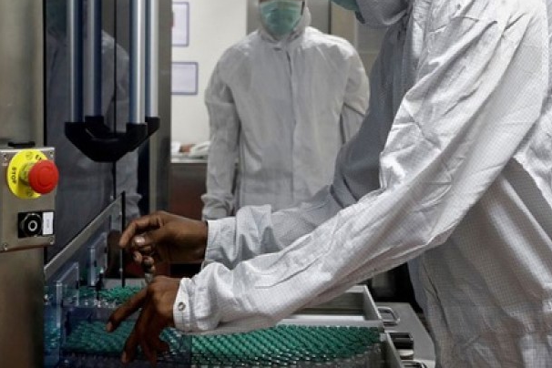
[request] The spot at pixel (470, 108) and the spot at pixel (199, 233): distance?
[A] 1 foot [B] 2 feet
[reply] B
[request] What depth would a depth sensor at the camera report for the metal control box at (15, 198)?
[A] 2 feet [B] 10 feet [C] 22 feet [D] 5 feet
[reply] D
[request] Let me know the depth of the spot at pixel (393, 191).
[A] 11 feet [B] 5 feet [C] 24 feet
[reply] B
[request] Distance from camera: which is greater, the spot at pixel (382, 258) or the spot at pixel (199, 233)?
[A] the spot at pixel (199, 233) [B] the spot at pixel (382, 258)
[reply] A
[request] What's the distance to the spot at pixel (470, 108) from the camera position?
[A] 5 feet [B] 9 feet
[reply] A
